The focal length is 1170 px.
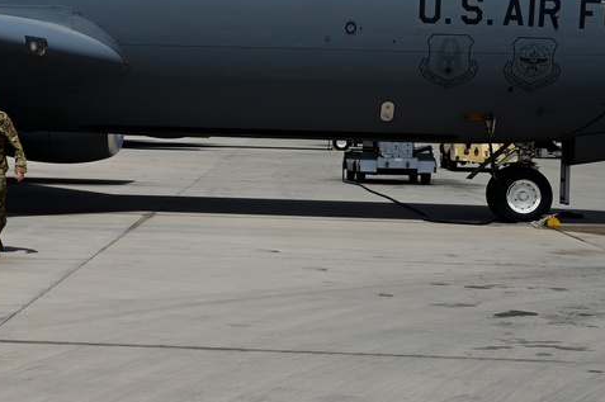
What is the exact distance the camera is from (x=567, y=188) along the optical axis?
17820 mm

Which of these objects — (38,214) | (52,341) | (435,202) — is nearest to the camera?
(52,341)

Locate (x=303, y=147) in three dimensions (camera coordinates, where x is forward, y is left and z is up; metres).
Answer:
(65.48, -0.06, 2.97)

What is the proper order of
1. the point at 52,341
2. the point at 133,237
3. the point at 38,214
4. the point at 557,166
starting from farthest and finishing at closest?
1. the point at 557,166
2. the point at 38,214
3. the point at 133,237
4. the point at 52,341

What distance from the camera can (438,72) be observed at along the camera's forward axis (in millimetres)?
15928

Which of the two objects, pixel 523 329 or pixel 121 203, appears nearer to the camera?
pixel 523 329

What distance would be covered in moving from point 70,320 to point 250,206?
430 inches

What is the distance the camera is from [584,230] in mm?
16919

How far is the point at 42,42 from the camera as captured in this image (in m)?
14.8

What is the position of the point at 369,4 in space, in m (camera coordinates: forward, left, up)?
(15.63, -0.90, 2.62)

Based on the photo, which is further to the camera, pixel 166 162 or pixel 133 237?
pixel 166 162

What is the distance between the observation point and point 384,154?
30.1 m

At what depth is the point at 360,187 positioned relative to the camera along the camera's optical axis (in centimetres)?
2775

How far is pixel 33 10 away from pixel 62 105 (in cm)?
137

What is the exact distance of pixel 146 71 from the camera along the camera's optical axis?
51.5 feet

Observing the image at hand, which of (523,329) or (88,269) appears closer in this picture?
(523,329)

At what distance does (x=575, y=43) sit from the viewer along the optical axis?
15992 millimetres

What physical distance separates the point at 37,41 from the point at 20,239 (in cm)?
302

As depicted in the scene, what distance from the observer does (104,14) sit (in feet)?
50.6

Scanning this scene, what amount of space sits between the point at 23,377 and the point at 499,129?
11.2 meters

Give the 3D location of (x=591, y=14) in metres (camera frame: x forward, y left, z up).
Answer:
(15.97, -3.86, 2.51)

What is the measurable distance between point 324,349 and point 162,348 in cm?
105

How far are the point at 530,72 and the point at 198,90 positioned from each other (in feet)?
14.8
